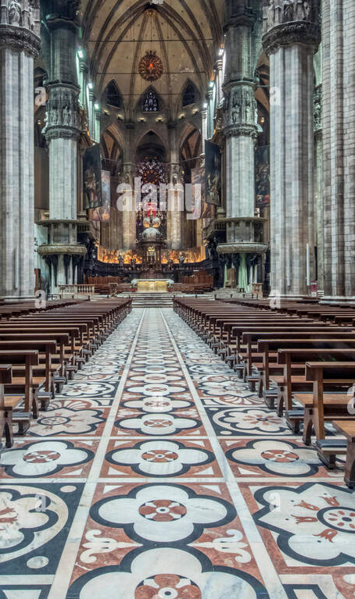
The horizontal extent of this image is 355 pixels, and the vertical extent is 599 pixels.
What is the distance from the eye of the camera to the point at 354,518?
315 cm

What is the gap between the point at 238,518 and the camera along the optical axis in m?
3.12

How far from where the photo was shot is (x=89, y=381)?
7.19m

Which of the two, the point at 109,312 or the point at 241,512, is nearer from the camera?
the point at 241,512

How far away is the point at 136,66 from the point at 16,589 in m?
50.9

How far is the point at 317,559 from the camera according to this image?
2.69 meters

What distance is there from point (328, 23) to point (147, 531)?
13133 mm

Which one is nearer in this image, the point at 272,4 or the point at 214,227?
the point at 272,4

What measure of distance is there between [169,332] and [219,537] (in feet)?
38.0

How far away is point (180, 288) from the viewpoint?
33.6 m

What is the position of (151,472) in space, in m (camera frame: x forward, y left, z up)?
(3.80, 0.19, -1.20)

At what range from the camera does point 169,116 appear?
49504 millimetres

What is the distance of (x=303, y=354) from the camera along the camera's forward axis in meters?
4.58

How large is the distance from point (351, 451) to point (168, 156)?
49.0 meters

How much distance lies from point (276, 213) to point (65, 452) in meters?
14.4

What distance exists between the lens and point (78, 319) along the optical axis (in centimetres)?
926

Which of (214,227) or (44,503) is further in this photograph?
(214,227)

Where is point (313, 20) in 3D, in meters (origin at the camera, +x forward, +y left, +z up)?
(16.25, -4.54, 9.28)

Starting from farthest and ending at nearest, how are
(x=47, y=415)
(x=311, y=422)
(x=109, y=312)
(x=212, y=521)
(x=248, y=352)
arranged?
1. (x=109, y=312)
2. (x=248, y=352)
3. (x=47, y=415)
4. (x=311, y=422)
5. (x=212, y=521)

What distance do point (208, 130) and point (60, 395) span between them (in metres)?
36.3

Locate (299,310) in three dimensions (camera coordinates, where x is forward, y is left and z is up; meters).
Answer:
(10.63, -2.45, -0.17)

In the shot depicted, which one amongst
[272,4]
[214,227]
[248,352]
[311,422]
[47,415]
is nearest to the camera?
[311,422]

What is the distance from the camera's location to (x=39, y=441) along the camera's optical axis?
4519mm
